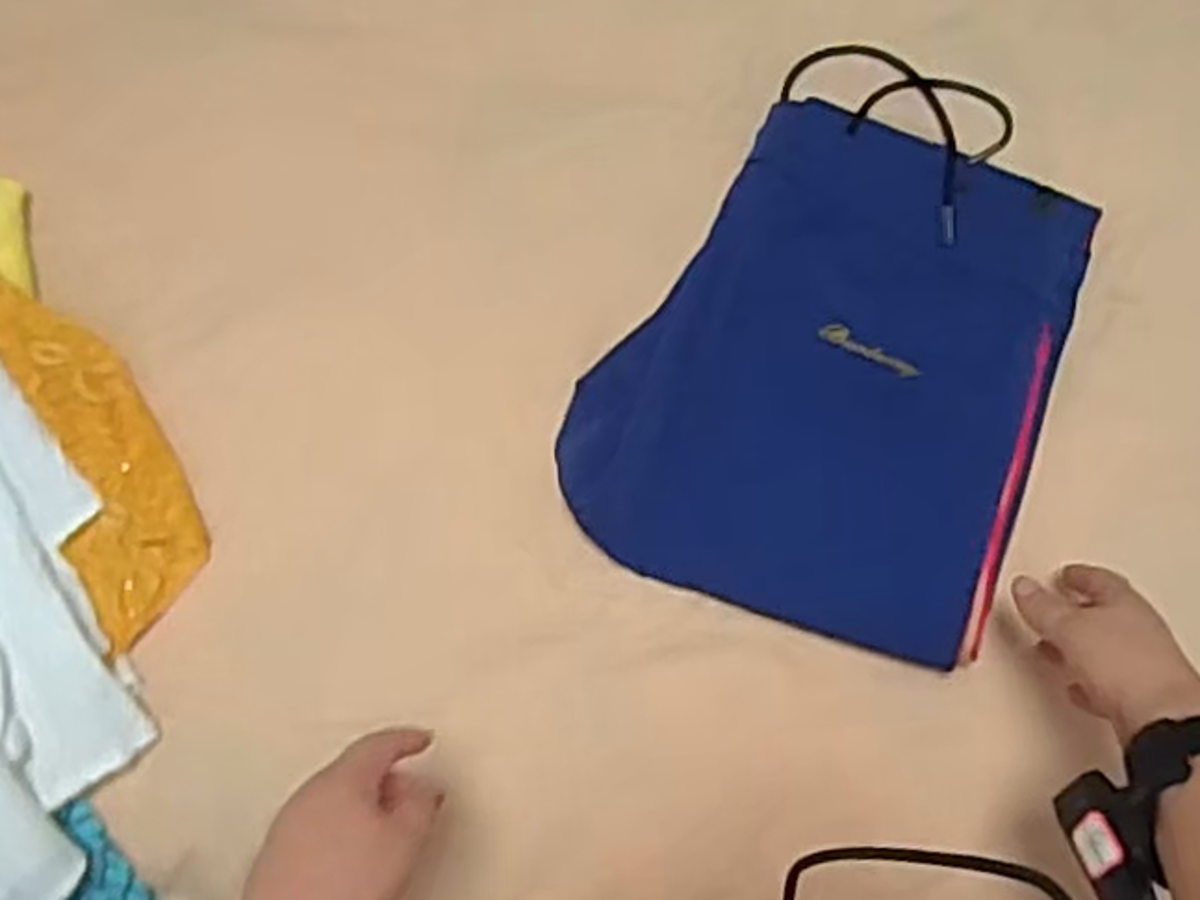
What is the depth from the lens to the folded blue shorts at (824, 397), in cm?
73.2
